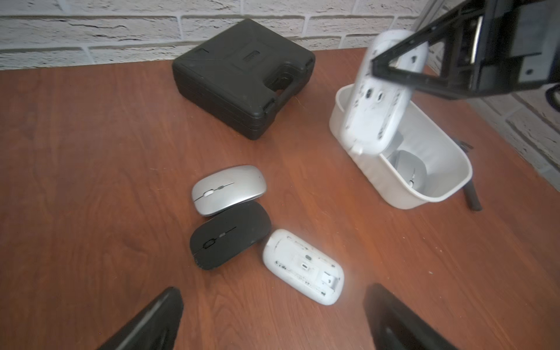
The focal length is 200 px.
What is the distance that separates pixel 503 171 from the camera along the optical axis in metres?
0.44

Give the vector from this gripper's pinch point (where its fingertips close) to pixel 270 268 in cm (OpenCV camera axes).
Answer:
(-0.7, 5.7, 15.7)

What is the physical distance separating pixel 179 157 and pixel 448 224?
48.4 centimetres

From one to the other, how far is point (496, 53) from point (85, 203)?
1.540 feet

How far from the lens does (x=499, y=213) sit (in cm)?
38.5

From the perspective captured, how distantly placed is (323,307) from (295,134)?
0.28m

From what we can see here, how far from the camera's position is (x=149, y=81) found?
394 millimetres

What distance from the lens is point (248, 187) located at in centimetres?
29.5

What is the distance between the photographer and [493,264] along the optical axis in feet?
1.08

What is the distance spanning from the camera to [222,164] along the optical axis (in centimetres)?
33.2

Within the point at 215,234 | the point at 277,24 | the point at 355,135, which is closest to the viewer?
the point at 355,135

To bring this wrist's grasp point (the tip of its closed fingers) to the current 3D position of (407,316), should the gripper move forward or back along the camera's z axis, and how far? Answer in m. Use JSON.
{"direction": "back", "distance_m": 0.025}

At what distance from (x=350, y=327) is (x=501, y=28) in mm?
318

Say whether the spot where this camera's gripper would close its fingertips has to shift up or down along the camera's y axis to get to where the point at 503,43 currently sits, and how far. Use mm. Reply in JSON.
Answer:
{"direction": "up", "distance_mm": 151}

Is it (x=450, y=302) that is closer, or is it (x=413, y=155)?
(x=450, y=302)

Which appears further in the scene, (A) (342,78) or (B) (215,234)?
(A) (342,78)

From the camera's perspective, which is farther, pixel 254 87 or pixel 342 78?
pixel 342 78

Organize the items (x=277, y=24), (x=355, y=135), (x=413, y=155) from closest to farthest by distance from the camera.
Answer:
(x=355, y=135) → (x=413, y=155) → (x=277, y=24)

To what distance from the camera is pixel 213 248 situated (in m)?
0.25

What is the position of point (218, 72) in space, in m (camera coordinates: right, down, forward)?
(-0.100, -0.173, 0.339)

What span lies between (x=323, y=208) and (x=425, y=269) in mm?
179

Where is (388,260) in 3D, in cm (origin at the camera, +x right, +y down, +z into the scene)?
(17.4, 11.7, 30.3)

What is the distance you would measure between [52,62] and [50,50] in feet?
0.08

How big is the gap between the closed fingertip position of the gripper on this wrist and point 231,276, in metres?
0.18

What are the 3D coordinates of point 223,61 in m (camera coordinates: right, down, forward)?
(-0.094, -0.200, 0.355)

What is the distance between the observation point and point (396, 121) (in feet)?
0.69

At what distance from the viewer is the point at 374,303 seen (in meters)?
0.09
